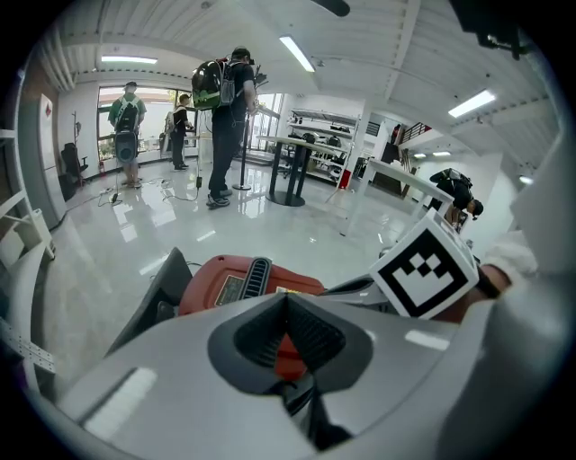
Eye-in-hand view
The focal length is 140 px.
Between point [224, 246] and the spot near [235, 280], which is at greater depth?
Point [224, 246] is the more distant one.
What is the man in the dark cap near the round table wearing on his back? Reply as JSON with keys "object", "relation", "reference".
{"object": "black and green backpack", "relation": "on", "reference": "man's back"}
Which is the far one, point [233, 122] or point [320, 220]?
Farther: point [320, 220]
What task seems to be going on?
People wearing backpacks seem to be working with hand-held equipment in a bright indoor room.
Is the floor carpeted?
No, it's smooth and shiny.
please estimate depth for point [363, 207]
7.5 feet from the camera.
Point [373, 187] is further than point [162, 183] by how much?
I'd say 8.8 feet.
